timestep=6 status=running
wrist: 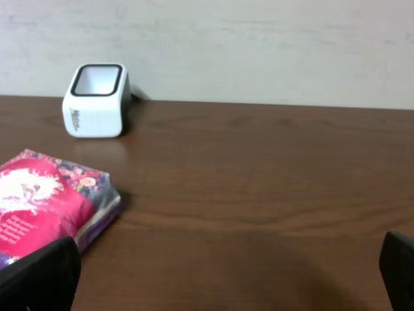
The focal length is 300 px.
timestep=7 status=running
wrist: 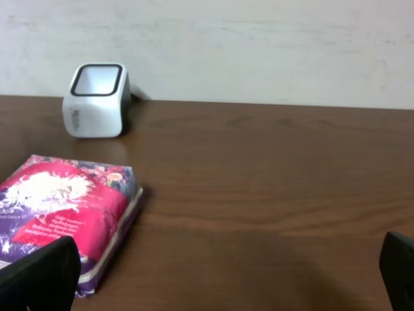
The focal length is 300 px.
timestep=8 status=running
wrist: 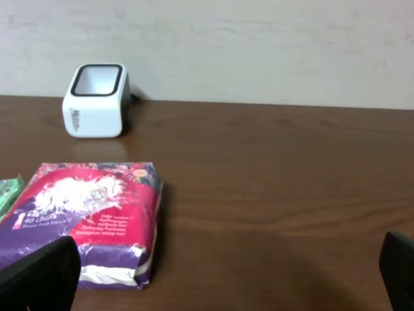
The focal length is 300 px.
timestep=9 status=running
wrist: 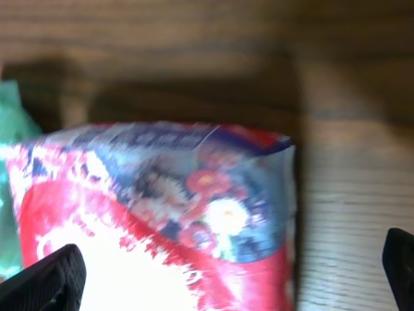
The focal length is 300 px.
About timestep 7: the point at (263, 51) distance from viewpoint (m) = 0.54
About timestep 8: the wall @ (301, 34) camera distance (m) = 0.52
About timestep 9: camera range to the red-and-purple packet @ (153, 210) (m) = 0.11
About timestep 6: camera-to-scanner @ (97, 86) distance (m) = 0.49
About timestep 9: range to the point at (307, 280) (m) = 0.15
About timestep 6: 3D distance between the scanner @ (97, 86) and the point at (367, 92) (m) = 0.50
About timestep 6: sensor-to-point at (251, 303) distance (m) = 0.25
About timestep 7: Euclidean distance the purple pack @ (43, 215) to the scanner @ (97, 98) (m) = 0.25
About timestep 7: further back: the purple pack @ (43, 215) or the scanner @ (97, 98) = scanner
